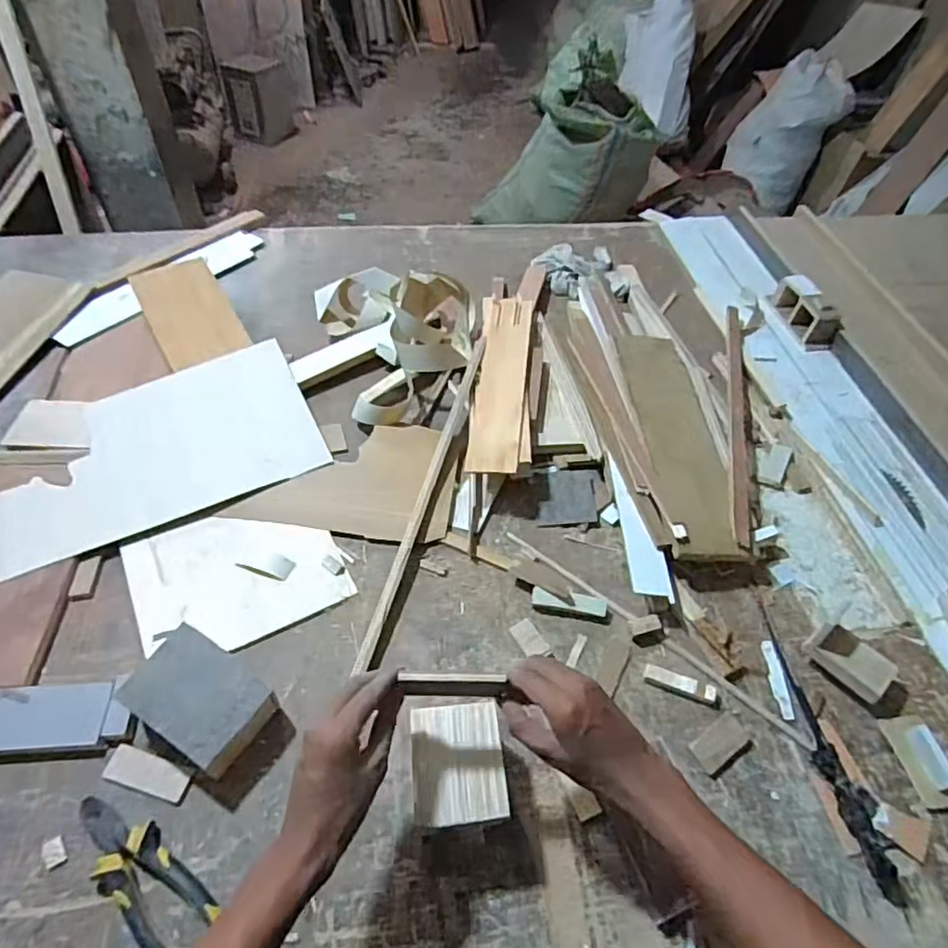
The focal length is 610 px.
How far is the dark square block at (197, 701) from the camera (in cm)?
59.1
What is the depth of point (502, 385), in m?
0.871
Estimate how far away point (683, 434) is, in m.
0.823
